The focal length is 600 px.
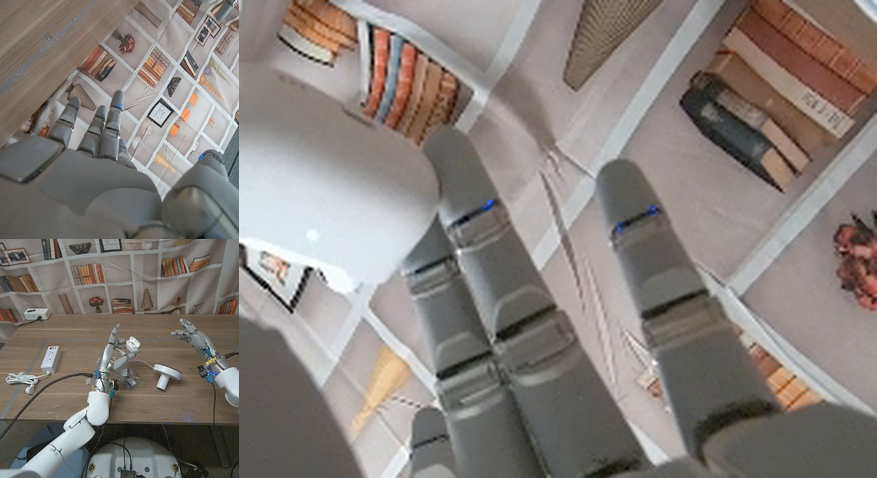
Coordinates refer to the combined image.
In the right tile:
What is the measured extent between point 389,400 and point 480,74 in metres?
0.38

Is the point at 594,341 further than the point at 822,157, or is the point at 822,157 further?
the point at 594,341

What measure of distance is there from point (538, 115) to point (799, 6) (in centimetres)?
23.3

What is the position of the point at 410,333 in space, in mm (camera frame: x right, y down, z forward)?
(-179, 104, 706)

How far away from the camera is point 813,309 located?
0.60 meters

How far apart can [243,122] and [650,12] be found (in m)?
0.55

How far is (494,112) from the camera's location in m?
0.67

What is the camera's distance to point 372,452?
75.2 centimetres

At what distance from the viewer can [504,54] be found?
2.188 feet

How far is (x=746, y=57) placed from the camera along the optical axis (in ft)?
1.96

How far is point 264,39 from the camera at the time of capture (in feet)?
2.47

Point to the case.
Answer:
(292,177)

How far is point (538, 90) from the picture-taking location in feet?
2.17

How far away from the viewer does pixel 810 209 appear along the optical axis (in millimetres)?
597

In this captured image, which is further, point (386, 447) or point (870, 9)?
point (386, 447)

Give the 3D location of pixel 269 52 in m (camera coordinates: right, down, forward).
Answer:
(-0.368, -0.220, 0.751)

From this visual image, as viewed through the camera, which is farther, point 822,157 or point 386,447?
point 386,447

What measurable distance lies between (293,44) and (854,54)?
58.2 cm
